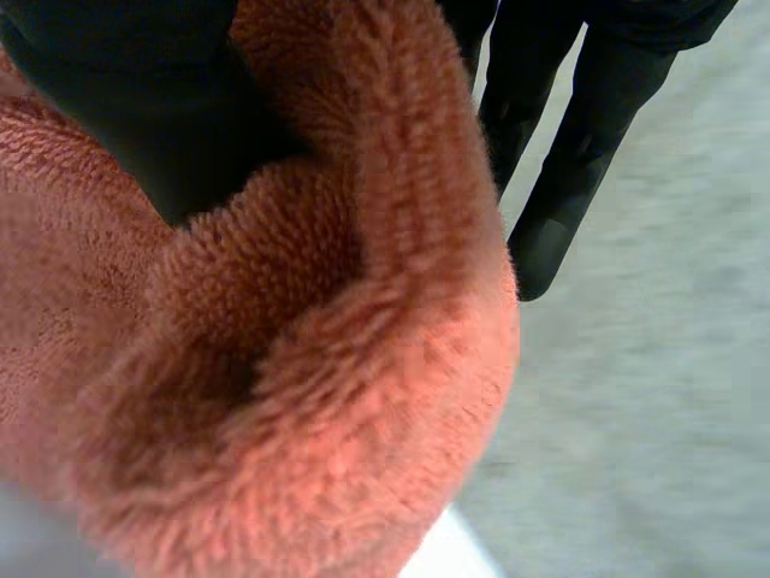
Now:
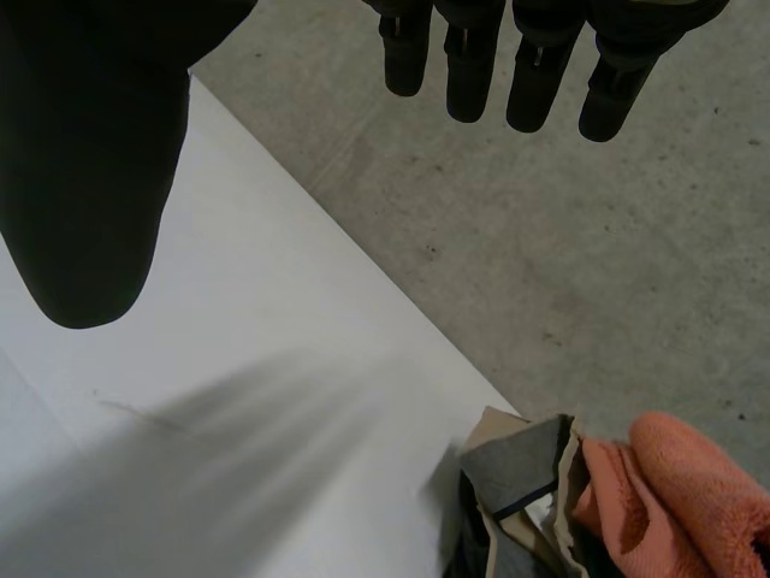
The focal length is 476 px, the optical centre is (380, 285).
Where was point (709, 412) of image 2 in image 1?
out of view
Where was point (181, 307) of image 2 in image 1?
out of view
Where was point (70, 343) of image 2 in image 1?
out of view
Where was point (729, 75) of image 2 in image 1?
out of view
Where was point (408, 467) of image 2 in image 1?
out of view
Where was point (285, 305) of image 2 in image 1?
out of view
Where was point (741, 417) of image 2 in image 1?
out of view
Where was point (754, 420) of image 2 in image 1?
out of view
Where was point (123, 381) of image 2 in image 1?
out of view
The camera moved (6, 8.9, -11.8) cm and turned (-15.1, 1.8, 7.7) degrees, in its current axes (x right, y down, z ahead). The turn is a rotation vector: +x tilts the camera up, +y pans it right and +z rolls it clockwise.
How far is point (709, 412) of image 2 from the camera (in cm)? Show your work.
In image 1: out of view, so can't triangulate
Depth by eye ≈ 60.4 cm
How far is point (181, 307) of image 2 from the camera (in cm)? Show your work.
In image 1: out of view, so can't triangulate
Depth by eye ≈ 31.8 cm
